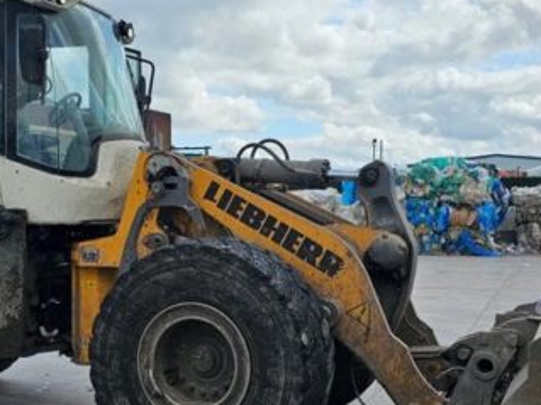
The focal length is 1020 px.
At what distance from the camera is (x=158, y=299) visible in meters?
5.37

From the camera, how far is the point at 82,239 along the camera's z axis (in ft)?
21.2

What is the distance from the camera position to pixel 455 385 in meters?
5.49

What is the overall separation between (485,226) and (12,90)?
22737 millimetres

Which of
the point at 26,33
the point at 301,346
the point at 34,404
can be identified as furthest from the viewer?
the point at 34,404

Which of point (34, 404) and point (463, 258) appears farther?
point (463, 258)

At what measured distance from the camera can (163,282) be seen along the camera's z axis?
536 cm

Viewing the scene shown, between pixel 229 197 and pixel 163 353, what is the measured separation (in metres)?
0.95

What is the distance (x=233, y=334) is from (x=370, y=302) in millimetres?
748

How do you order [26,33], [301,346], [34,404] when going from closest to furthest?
[301,346] → [26,33] → [34,404]

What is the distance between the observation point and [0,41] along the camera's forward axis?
6.11 metres

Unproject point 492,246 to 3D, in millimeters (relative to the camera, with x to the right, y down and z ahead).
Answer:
(5901, 1181, 27648)

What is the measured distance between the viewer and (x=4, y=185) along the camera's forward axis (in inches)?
240

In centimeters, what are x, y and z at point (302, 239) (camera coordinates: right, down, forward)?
(17, 20, 556)

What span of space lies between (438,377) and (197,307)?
4.58ft

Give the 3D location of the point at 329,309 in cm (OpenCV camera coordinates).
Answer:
(31, 56, 542)

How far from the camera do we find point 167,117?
7934 millimetres

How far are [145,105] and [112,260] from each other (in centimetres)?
165

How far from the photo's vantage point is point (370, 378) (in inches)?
275

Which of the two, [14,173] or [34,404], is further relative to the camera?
[34,404]

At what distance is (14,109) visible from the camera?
6.08 m

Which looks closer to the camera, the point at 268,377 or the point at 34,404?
the point at 268,377

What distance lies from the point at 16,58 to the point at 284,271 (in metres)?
2.16
